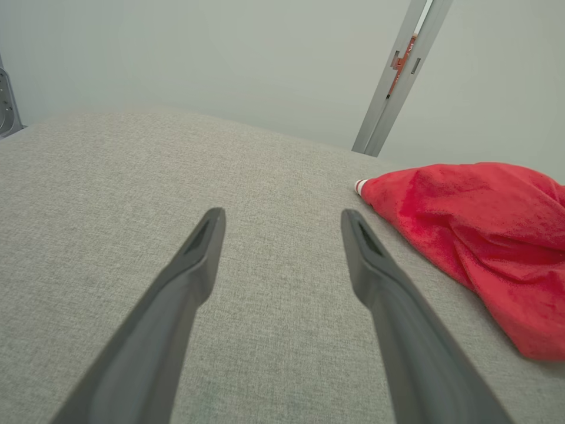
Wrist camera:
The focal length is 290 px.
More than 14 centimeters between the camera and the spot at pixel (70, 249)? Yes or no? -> Yes.
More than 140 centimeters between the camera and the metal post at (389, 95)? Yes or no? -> No.
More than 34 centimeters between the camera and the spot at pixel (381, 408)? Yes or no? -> No.
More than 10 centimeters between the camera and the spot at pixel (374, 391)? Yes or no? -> Yes.
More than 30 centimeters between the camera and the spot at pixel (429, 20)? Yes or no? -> Yes.
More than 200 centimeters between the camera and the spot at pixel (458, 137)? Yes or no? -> No.
